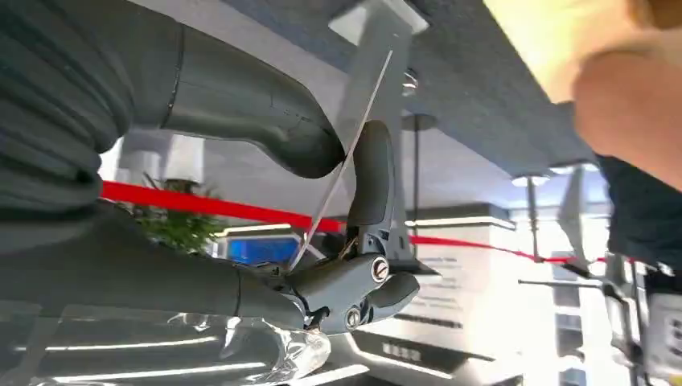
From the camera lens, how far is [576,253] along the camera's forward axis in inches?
121.32

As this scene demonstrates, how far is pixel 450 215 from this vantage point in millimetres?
5506

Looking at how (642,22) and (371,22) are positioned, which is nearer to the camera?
(642,22)

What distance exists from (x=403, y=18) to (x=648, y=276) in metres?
1.54

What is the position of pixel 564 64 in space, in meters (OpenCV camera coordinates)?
(0.290, -0.170, 0.449)

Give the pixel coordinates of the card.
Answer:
(328, 199)

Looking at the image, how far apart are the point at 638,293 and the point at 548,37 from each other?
1717 mm

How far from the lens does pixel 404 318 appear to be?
5.53m

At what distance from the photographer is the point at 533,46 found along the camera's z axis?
41.5 centimetres

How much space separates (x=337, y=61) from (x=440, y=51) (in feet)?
1.73

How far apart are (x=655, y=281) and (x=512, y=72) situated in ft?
3.86

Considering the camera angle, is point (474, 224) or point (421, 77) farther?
point (474, 224)

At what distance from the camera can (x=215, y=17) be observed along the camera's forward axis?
5.169 ft

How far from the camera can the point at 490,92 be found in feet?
6.84

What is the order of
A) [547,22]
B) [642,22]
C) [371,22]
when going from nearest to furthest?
[642,22], [547,22], [371,22]

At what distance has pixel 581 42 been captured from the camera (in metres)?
0.40

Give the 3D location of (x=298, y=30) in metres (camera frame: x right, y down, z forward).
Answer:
(-0.200, -0.774, 1.622)

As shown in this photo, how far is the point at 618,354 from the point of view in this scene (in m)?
1.59
